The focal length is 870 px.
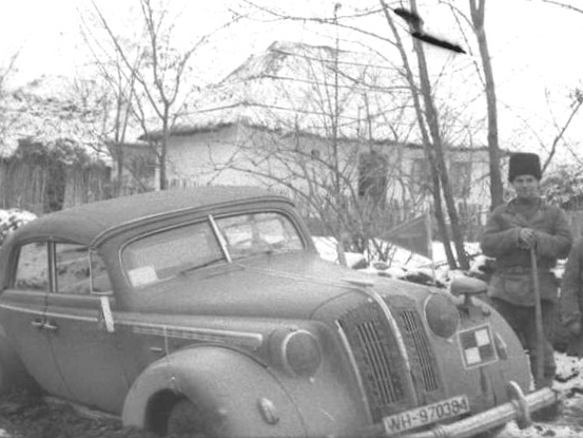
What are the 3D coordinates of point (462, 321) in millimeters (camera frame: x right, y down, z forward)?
(928, 556, 4693)

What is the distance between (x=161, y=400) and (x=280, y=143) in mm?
7108

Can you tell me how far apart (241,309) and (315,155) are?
5836 millimetres

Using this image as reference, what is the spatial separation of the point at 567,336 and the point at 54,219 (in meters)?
4.09

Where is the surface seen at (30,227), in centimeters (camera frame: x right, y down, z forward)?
(-179, 6, 600)

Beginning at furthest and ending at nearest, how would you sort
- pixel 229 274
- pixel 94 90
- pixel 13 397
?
pixel 94 90, pixel 13 397, pixel 229 274

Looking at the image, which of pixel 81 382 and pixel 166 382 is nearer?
pixel 166 382

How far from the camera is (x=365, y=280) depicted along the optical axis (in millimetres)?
4589

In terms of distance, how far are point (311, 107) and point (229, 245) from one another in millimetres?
5820

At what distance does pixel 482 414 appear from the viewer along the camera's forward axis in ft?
13.2

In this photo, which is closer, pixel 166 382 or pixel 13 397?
pixel 166 382

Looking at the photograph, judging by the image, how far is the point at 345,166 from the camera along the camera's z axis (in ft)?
34.8

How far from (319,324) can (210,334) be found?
23.6 inches

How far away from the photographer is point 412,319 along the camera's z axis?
4.29 meters

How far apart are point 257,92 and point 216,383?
29.1ft

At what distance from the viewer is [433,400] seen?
13.8 ft

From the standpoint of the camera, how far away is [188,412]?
4.18 meters

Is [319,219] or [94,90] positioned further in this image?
[94,90]

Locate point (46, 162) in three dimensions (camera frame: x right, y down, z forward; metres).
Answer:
(-5.76, -1.34, 20.59)

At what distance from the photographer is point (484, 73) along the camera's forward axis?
8.68 metres

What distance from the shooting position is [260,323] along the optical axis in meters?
4.26

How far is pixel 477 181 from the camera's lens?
33.6 ft

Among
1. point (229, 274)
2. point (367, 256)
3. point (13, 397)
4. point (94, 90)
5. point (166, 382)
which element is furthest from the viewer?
point (94, 90)
